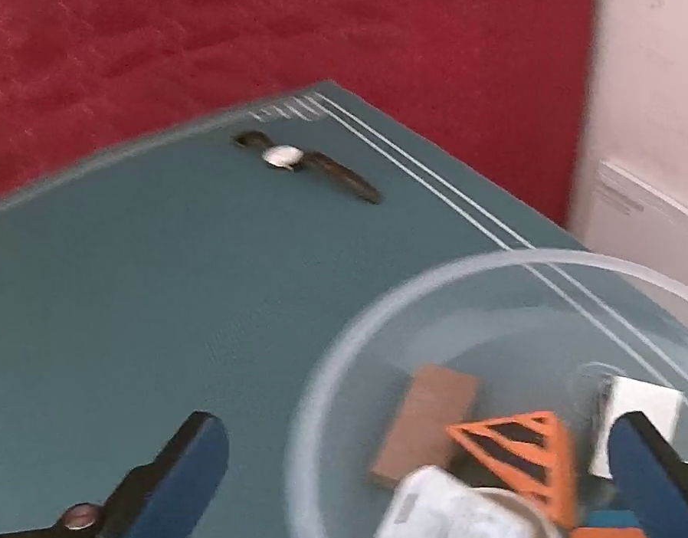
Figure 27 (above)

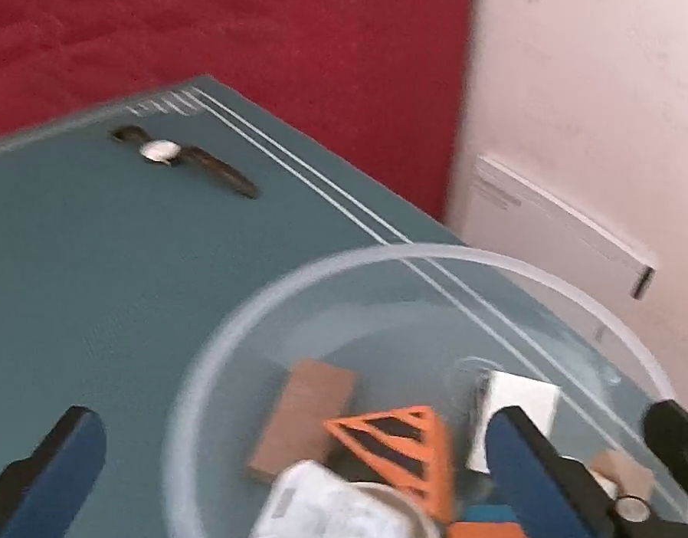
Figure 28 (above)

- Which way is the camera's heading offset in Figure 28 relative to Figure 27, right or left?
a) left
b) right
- b
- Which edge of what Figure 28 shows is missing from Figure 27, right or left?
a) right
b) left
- a
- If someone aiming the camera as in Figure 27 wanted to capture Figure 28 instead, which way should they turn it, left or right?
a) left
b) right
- b
